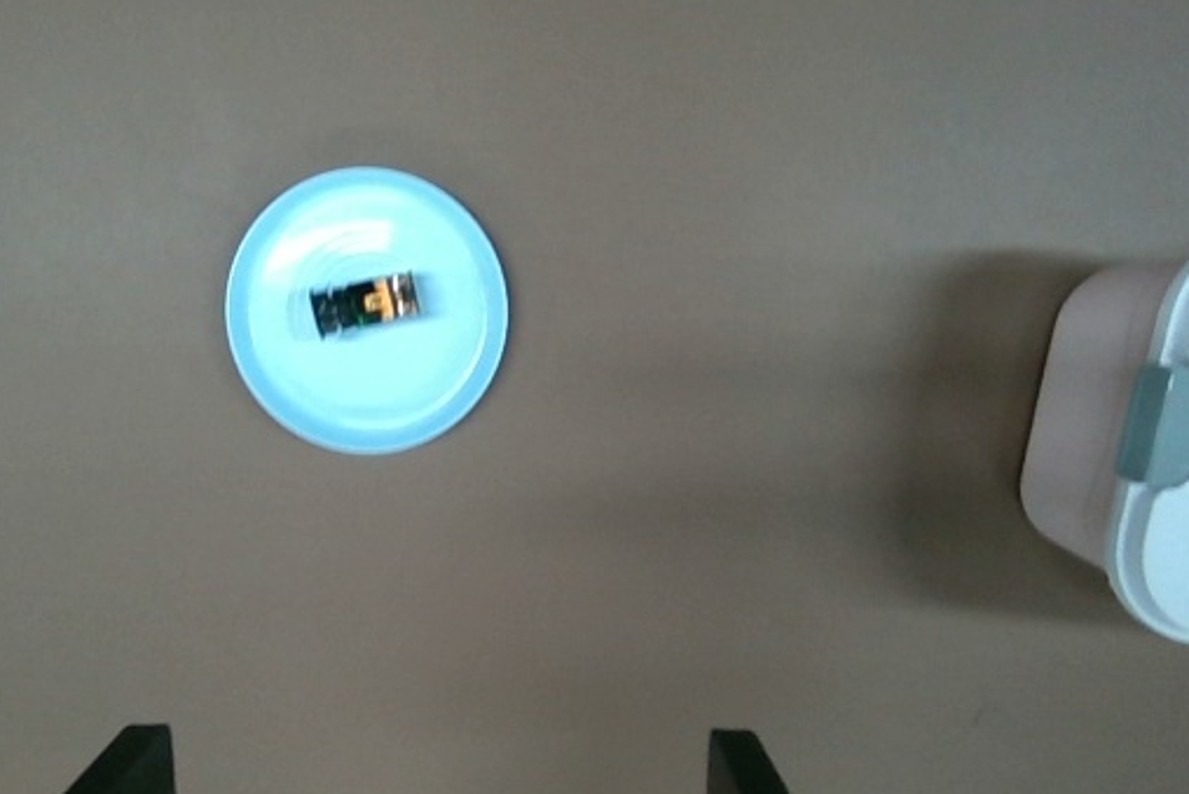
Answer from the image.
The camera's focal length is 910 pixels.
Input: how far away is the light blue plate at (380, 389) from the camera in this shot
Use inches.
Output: 24.2in.
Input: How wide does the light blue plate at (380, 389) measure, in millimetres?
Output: 186mm.
